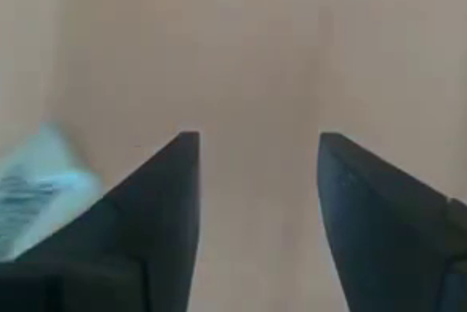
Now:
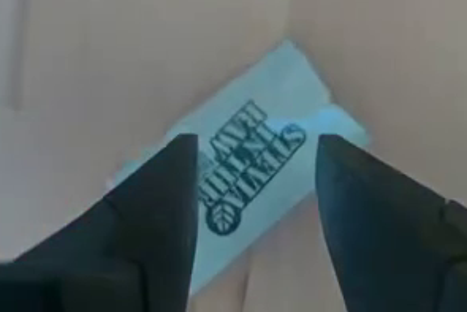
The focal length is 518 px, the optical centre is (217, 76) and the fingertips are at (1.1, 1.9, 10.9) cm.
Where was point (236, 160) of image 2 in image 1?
[8, 206]
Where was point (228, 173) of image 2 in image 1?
[2, 215]
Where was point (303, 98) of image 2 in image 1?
[53, 164]
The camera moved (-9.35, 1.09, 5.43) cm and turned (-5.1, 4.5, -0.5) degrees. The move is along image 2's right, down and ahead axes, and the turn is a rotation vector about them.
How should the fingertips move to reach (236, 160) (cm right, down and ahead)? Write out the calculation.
Match in image 1: (8, 206)
Lens distortion: small
Corrected for the turn = (8, 206) rotated by (5.1, -4.5, 0.5) degrees = (-38, 160)
Shift in x = -38 - 236 = -274 px
Pixels from centre = -38 - 217 = -255 px
Depth = (focal length · move right - pixels from centre · move ahead) / shift = (518 · (-9.35) - (-255) · 5.43) / (-274) = (-4843.3 - (-1384.65)) / (-274) = -3458.65 / (-274) = 12.6 cm
Right of the camera = (x - centre x) · depth / focal length = (236 - 217) · 12.6 / 518 = 0.5 cm
Down from the camera = (y - centre y) · depth / focal length = (160 - 76) · 12.6 / 518 = 2.0 cm
From the fingertips = (right, down, depth) - fingertips = (0.5, 2.0, 12.6) - (1.1, 1.9, 10.9) = (-0.6, 0.1, 1.7) cm
Between the fingers? no
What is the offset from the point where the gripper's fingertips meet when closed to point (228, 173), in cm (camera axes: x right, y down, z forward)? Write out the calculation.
Match in image 1: (2, 215)
Lens distortion: small
Corrected for the turn = (2, 215) rotated by (5.1, -4.5, 0.5) degrees = (-44, 169)
Shift in x = -44 - 228 = -272 px
Pixels from centre = -44 - 217 = -261 px
Depth = (focal length · move right - pixels from centre · move ahead) / shift = (518 · (-9.35) - (-261) · 5.43) / (-272) = (-4843.3 - (-1417.23)) / (-272) = -3426.07 / (-272) = 12.6 cm
Right of the camera = (x - centre x) · depth / focal length = (228 - 217) · 12.6 / 518 = 0.3 cm
Down from the camera = (y - centre y) · depth / focal length = (173 - 76) · 12.6 / 518 = 2.4 cm
From the fingertips = (right, down, depth) - fingertips = (0.3, 2.4, 12.6) - (1.1, 1.9, 10.9) = (-0.8, 0.5, 1.7) cm
Between the fingers? maybe
